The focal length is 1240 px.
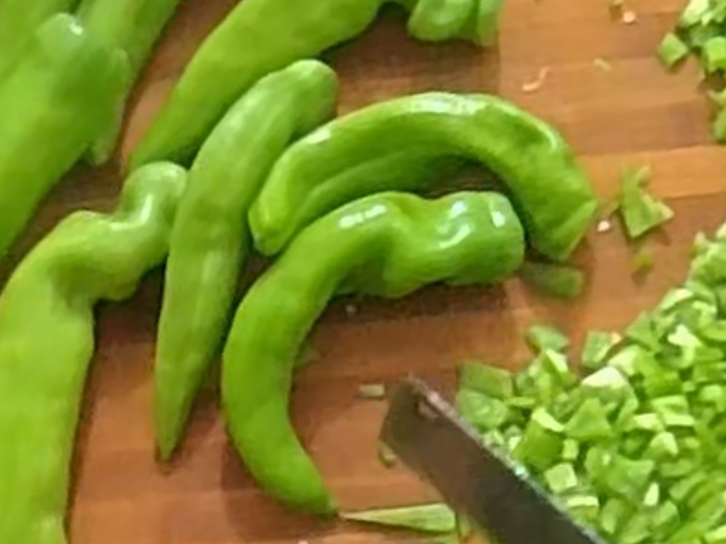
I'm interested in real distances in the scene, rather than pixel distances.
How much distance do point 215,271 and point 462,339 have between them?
10.8 cm

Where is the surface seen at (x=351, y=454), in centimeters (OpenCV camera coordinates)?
(-0.5, 7.5, 50.5)

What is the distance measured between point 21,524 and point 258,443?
94 mm

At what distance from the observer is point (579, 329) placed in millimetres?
518

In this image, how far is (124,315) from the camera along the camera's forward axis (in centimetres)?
51.3

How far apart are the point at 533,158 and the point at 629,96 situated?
76 mm

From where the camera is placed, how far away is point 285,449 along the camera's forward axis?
481mm

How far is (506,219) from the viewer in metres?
0.496

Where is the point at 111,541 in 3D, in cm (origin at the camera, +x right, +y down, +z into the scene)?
(-10.1, 10.8, 49.3)

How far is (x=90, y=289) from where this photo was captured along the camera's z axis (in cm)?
49.0

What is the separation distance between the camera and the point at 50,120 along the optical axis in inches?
19.15

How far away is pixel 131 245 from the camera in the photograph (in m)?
0.490

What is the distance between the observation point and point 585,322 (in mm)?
518

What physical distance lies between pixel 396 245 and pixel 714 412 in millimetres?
142

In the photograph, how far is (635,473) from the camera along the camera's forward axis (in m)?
0.480

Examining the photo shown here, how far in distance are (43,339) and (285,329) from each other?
95 millimetres

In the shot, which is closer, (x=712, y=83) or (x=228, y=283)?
(x=228, y=283)

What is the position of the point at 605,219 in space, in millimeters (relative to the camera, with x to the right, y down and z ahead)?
(102, -22, 525)

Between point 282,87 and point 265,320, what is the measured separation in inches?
3.87
